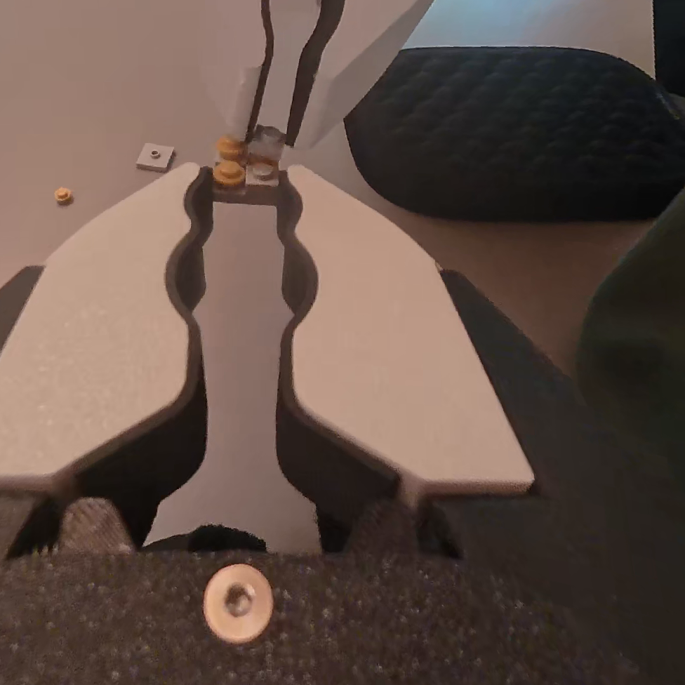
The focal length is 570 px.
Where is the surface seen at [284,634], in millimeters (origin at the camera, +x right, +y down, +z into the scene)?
(-6, 23, 54)

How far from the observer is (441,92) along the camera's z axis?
29.8cm

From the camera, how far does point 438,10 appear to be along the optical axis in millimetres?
377

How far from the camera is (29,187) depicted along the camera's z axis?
0.25 meters

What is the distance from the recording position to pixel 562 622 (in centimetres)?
5.9

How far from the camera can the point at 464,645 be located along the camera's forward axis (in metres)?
0.06

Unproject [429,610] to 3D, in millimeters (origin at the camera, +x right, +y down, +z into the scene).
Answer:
(7, 22, 57)

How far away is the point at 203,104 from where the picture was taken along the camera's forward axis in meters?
0.29

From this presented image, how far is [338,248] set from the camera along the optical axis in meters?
0.10

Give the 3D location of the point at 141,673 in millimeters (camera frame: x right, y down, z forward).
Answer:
(-17, 25, 50)

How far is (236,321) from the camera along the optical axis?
233 millimetres

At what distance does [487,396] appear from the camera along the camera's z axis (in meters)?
0.08
